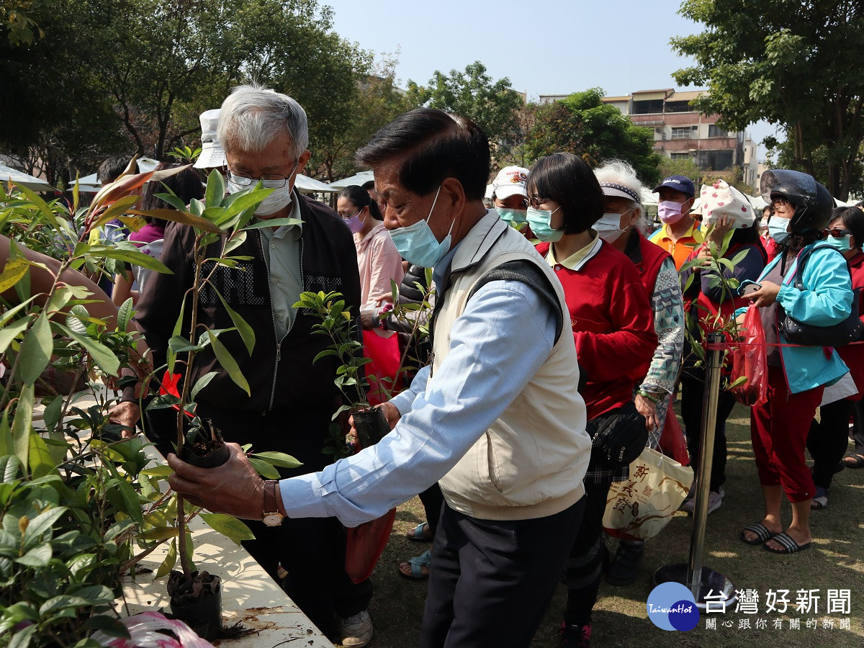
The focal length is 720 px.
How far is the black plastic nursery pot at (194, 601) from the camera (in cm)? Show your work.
Edge pixels: (204, 570), (204, 638)
True size: about 14.1 cm
Apparent size = 638 - 570 = 68 px
Distance from the camera = focal length * true size / apparent size = 720 * 14.1 / 68 = 149.3 cm
